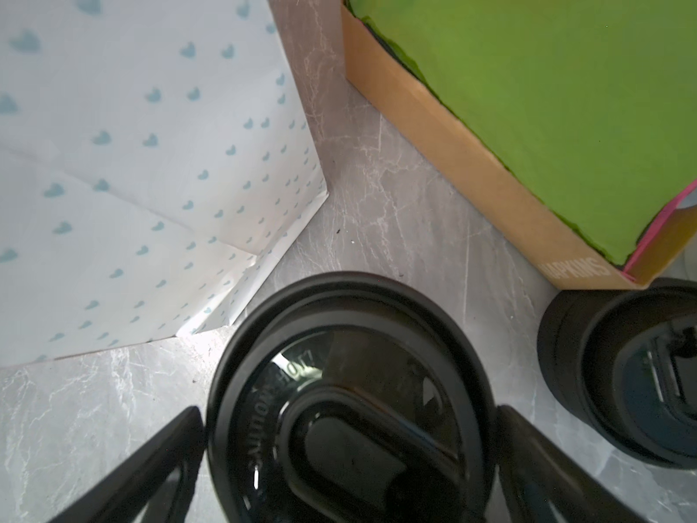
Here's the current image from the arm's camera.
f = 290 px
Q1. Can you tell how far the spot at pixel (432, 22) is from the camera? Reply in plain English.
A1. Maybe 16.7 centimeters.

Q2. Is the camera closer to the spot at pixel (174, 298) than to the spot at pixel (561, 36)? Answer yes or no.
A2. Yes

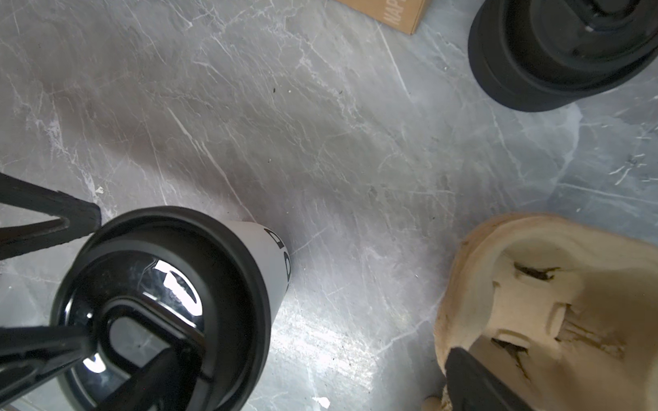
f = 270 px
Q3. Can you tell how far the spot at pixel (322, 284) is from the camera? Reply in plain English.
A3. Maybe 21.0 centimeters.

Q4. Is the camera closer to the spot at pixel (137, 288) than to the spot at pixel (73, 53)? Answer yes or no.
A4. Yes

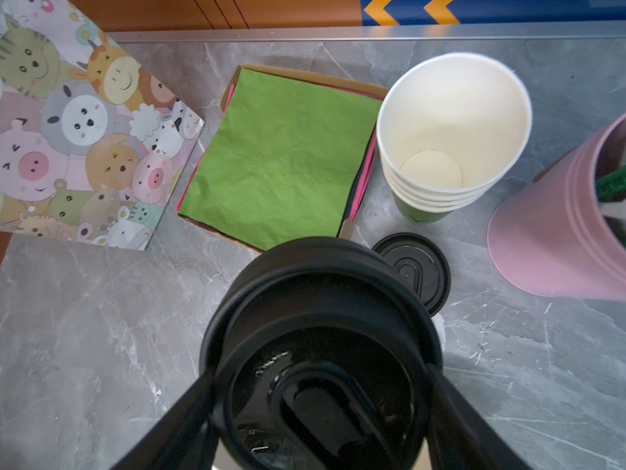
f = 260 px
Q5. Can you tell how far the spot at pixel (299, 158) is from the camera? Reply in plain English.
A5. Maybe 31.0 centimeters.

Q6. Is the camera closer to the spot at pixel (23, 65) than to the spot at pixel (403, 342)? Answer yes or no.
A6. No

